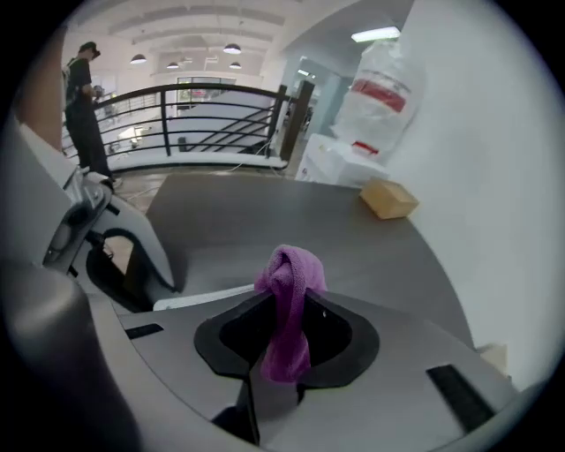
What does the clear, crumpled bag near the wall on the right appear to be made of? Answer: Thin transparent plastic.
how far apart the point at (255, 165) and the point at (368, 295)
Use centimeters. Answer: approximately 192 cm
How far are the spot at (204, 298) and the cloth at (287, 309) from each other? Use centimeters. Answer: approximately 11 cm
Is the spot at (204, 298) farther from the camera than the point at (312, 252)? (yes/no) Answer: no
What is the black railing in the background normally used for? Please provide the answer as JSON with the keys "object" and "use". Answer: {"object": "railing", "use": "preventing people from falling over an edge"}
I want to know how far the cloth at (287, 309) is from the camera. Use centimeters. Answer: approximately 9 cm
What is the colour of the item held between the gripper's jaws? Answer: The item held between the gripper's jaws is purple.
